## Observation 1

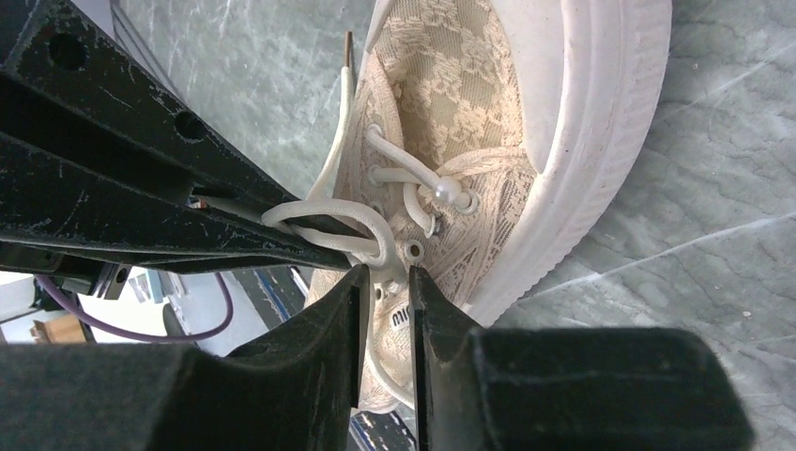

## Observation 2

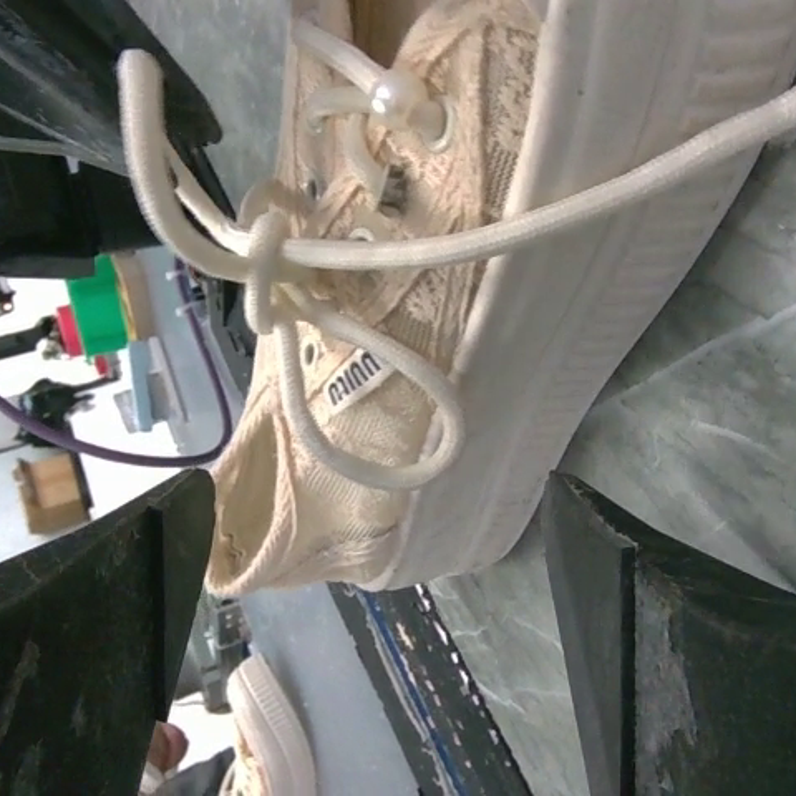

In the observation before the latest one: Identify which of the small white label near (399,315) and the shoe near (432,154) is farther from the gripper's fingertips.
The shoe
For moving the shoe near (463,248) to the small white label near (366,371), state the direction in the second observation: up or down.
Down
